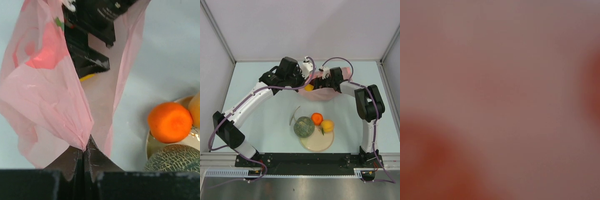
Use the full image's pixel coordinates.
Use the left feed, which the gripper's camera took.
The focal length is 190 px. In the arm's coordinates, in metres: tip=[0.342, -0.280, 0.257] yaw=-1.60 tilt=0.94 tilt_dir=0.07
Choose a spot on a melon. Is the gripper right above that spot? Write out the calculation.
Melon: pixel (186, 165)
Going straight down, the gripper lands at: (101, 127)
Offset right in the picture ~ 0.126 m
Offset up in the picture ~ -0.053 m
Picture right, in the arm's axes = (cos(yaw), sin(yaw)) = (cos(-1.60), sin(-1.60)) = (-0.029, -1.000)
Picture up, in the arm's axes = (-sin(yaw), cos(yaw)) = (1.000, -0.029)
Move = offset right * picture right + offset up * picture up = 0.126 * (-0.029, -1.000) + (-0.053) * (1.000, -0.029) = (-0.057, -0.124) m
Goal = tip + move = (0.342, -0.280) + (-0.057, -0.124) = (0.285, -0.404) m
Length of the move = sqrt((-0.057)**2 + (-0.124)**2) = 0.136 m
Lined up (within 0.02 m)? 0.136 >= 0.02, so no
